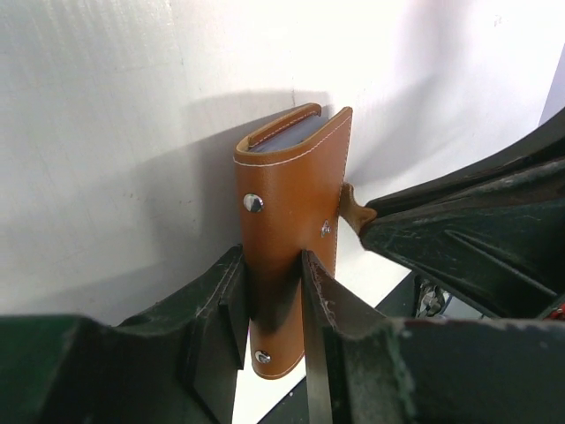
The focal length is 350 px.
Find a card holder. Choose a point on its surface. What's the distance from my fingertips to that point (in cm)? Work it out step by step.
Where the fingertips would meet: pixel (275, 249), depth ~ 15.0 cm
Card holder: pixel (291, 161), depth ~ 11.1 cm
Ahead = object depth - fingertip depth = 11.1 - 15.0 = -3.9 cm
Right of the fingertips ~ 0.6 cm
Down from the fingertips ~ -3.2 cm
Total distance = sqrt(ahead**2 + right**2 + down**2) = sqrt((-3.9)**2 + 0.6**2 + (-3.2)**2) = 5.1 cm
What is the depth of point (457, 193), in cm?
15.7
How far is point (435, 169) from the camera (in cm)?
28.2
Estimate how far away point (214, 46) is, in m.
0.116
